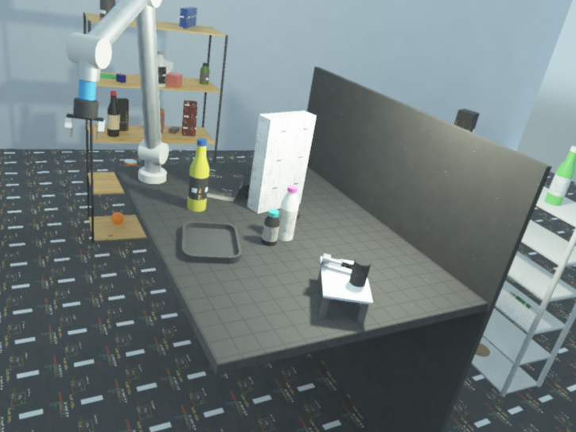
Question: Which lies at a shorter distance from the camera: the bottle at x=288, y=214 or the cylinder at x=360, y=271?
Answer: Going with the cylinder.

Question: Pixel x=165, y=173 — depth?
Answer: I'd say 5.8 feet.

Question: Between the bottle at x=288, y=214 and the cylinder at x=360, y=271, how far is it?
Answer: The distance is about 1.2 feet.

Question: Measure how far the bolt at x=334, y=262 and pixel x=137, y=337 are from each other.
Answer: 3.9 feet

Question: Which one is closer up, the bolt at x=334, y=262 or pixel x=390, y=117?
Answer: The bolt at x=334, y=262 is the nearer one.

